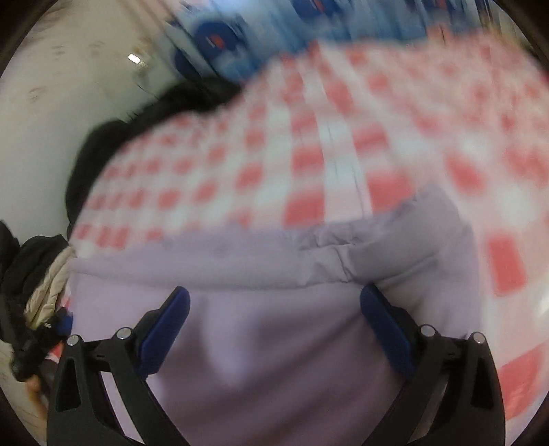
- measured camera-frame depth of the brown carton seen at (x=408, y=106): Not in frame.
